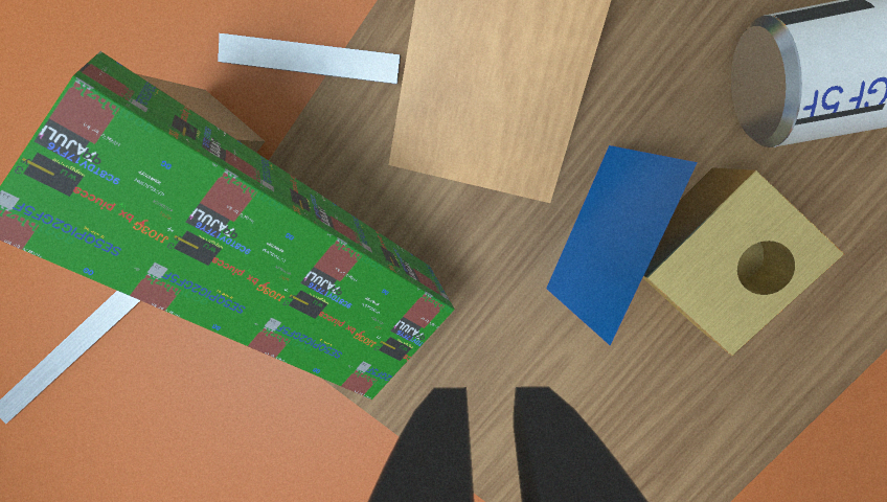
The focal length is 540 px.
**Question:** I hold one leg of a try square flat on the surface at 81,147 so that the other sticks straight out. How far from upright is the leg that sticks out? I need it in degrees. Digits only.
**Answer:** 31

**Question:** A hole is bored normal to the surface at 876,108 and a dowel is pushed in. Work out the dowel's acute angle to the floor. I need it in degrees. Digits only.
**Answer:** 49

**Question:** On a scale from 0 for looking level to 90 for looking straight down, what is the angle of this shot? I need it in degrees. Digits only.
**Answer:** 79

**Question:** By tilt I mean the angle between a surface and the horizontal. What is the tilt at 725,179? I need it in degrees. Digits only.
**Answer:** 90

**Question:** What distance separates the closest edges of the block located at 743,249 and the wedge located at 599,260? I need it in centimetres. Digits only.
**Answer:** 1.0

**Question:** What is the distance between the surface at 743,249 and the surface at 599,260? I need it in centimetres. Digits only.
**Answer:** 7.0

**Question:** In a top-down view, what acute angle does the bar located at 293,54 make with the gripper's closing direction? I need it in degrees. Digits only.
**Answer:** 8

